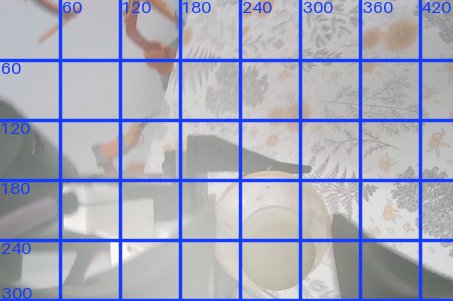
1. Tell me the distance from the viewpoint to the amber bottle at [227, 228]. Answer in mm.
about 162 millimeters
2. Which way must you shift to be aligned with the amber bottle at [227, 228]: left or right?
left
